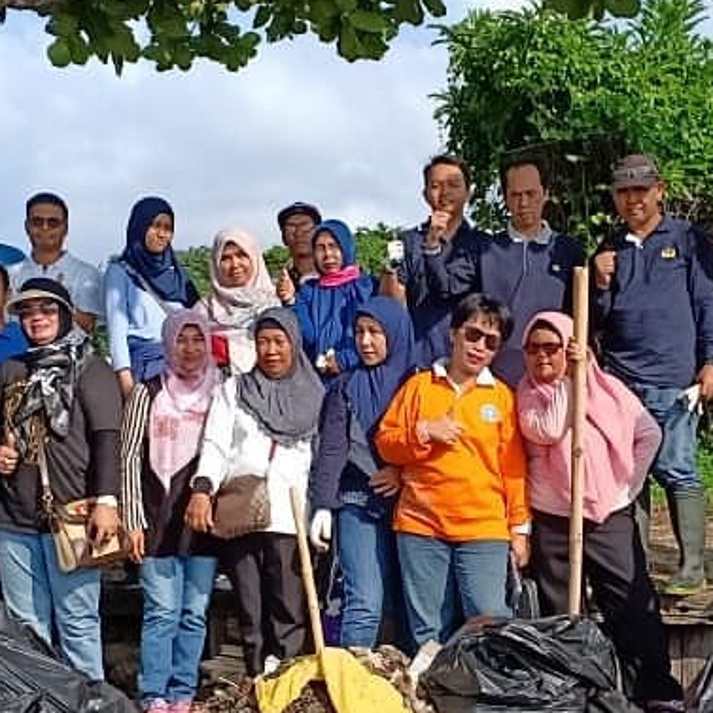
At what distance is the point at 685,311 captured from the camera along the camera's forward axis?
5.97m

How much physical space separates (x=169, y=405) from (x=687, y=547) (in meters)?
2.21

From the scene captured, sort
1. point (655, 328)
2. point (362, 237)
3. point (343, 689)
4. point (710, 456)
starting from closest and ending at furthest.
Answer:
point (343, 689) → point (655, 328) → point (710, 456) → point (362, 237)

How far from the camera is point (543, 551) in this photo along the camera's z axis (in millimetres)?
5604

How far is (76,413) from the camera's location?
5508mm

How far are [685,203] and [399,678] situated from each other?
651cm

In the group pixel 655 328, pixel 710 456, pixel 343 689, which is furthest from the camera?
pixel 710 456

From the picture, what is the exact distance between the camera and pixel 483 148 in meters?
11.4

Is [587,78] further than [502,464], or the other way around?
[587,78]

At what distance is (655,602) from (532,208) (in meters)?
1.68

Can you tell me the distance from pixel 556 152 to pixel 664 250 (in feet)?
16.9

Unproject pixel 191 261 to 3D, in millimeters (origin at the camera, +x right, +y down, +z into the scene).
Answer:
(-1748, -997, 16351)

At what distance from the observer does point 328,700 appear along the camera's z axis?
4.85m

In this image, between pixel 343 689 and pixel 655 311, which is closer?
pixel 343 689

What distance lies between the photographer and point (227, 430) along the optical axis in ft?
18.6

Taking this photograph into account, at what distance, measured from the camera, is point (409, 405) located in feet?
18.0

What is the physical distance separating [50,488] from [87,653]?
0.62 metres

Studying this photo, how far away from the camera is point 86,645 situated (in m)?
5.51

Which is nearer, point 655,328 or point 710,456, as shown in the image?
point 655,328

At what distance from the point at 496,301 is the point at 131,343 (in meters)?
1.60

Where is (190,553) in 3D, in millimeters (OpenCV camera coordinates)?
(-626, 743, 5696)

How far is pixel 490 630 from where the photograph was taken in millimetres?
4819

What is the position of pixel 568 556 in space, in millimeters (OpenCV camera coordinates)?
(789, 747, 5567)
